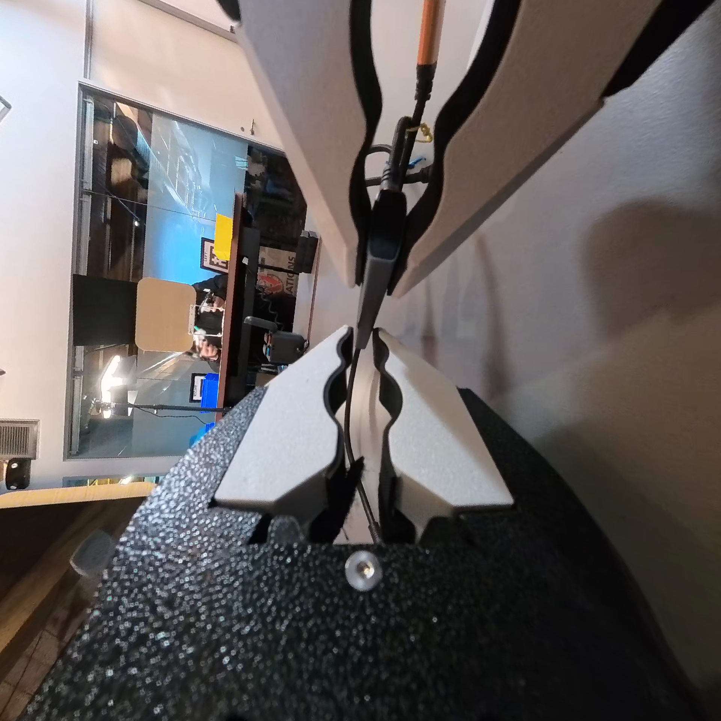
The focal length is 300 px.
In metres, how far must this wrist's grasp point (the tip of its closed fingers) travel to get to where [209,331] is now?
1.689

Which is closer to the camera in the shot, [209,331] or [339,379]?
[339,379]

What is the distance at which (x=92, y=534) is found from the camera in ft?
7.336

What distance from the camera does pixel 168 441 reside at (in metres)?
3.570

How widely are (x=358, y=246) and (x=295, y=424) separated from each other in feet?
0.167

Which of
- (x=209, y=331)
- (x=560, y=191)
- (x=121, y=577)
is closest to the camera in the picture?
(x=121, y=577)

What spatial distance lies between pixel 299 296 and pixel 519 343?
0.498 metres

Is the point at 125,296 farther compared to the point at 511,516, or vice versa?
the point at 125,296

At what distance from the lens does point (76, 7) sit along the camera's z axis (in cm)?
276.0

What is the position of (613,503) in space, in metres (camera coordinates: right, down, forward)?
(0.063, 0.036, 0.076)

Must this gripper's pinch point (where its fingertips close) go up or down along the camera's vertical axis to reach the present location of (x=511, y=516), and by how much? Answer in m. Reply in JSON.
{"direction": "down", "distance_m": 0.047}

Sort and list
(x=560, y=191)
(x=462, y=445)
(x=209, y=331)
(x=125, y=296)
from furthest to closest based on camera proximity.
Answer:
1. (x=209, y=331)
2. (x=125, y=296)
3. (x=560, y=191)
4. (x=462, y=445)

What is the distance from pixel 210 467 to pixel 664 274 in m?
0.115

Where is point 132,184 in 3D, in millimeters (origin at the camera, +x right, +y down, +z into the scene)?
(-2372, -1836, 3150)

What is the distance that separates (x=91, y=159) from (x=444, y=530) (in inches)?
176.17

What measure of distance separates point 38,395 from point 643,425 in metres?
4.464

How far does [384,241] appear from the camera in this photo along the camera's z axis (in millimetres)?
80

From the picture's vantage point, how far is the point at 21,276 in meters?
2.878

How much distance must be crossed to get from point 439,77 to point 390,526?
0.253 m

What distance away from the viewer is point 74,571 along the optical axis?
2.131m

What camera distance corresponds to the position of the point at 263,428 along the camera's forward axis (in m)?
0.081

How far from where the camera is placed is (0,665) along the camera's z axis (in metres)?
1.596

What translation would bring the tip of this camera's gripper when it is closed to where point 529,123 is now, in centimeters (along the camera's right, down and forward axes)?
(3.1, -2.8, -9.7)

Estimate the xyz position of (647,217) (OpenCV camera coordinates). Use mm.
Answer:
(71, -35, 75)

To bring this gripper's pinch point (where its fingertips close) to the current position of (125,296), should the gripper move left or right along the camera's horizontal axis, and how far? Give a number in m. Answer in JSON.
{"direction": "left", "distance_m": 1.051}

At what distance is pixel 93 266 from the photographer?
3130 mm
